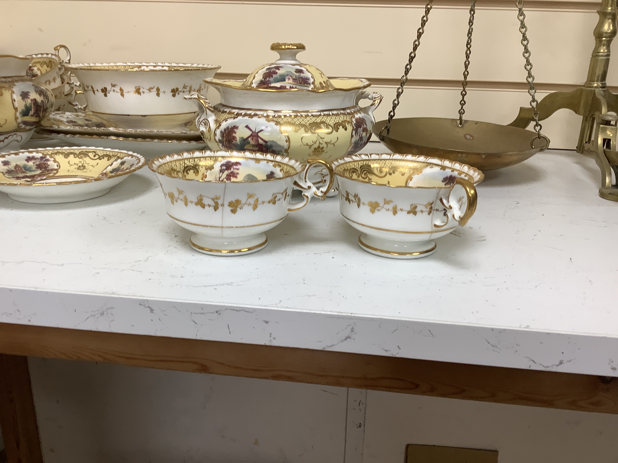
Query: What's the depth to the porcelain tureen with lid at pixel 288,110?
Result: 24.2 in from the camera.
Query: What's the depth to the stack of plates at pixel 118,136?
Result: 29.4 in from the camera.
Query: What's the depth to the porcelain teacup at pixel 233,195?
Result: 20.5 in from the camera.
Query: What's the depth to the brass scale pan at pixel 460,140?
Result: 31.0 in from the camera.
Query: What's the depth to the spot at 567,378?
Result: 19.0 in from the camera.
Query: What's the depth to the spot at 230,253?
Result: 21.6 in from the camera.
